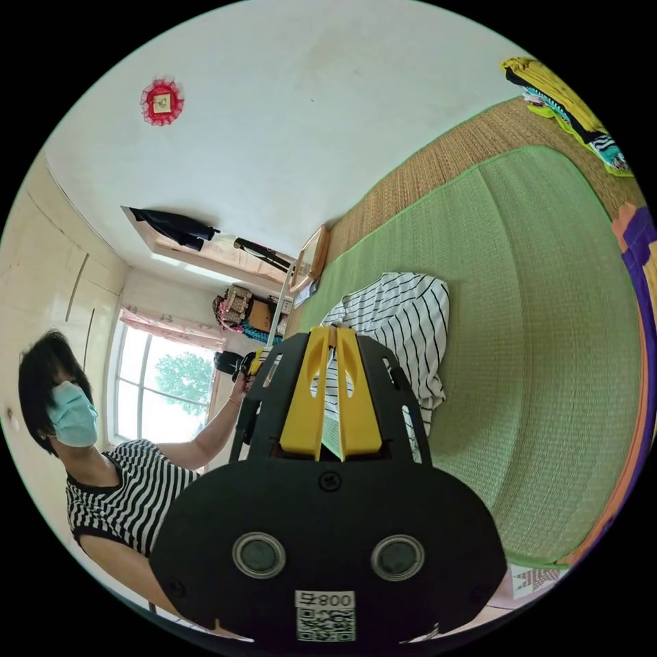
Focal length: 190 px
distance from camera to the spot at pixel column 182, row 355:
2.986 meters
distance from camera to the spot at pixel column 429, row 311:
0.388 meters
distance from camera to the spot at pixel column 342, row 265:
0.889 meters
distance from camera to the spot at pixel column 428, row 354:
0.366 meters
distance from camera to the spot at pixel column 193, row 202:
0.984 meters
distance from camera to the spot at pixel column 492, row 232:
0.284 meters
